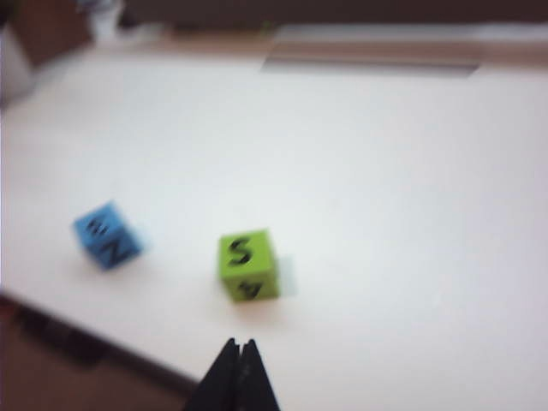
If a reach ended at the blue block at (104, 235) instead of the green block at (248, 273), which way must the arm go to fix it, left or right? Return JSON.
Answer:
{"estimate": "right"}
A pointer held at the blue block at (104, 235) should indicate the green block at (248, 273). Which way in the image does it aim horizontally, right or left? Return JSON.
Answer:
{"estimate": "right"}
